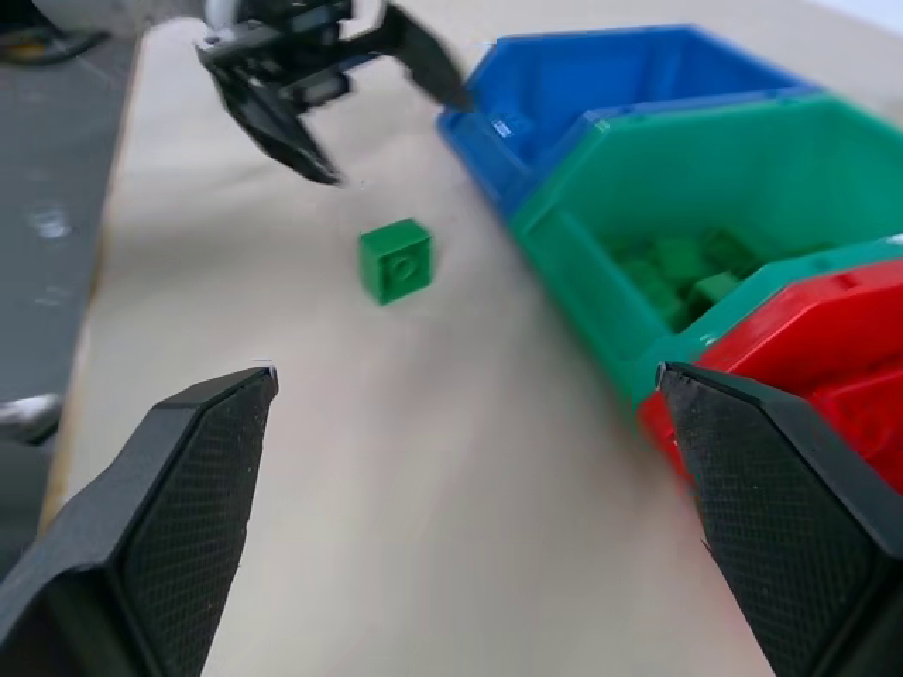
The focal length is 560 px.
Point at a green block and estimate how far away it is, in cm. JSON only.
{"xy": [397, 260], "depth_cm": 27.4}
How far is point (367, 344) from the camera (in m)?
0.273
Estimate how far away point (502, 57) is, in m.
0.342
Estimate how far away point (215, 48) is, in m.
0.247
